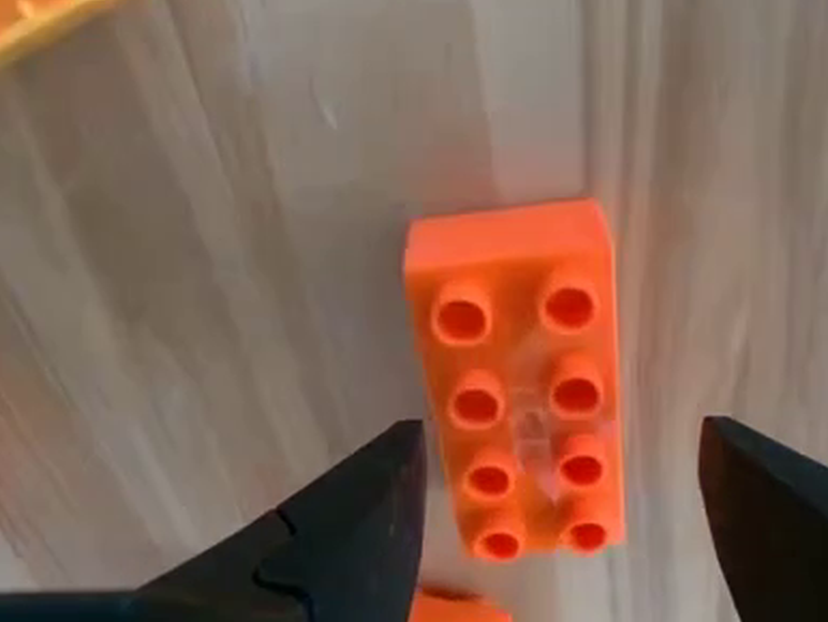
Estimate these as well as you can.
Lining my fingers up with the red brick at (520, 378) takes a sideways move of 7 mm left.
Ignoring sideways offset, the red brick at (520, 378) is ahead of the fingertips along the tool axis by 7 mm.
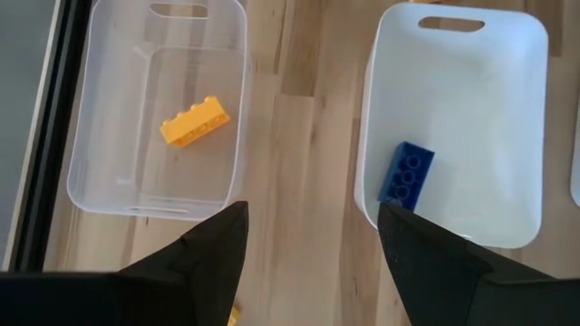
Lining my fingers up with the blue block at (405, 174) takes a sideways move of 103 mm right.
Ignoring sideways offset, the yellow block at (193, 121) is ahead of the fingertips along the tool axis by 194 mm.
